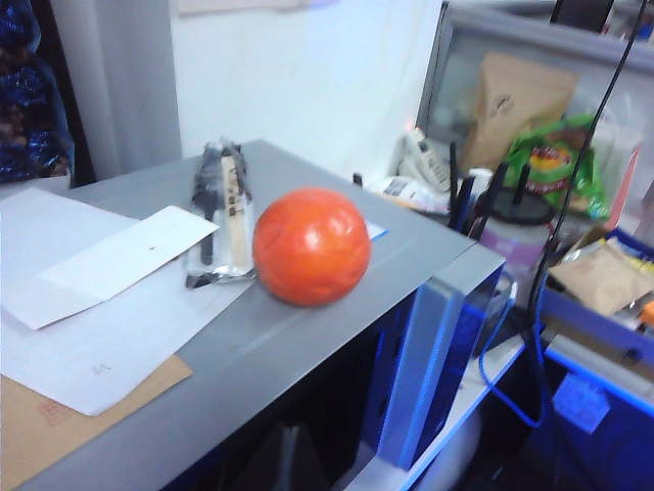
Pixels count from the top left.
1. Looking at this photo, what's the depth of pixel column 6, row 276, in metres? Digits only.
0.299
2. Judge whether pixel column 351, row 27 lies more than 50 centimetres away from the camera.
yes
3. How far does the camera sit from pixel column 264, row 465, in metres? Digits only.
0.079
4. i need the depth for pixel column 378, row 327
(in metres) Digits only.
0.327
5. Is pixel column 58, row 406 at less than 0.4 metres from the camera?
yes
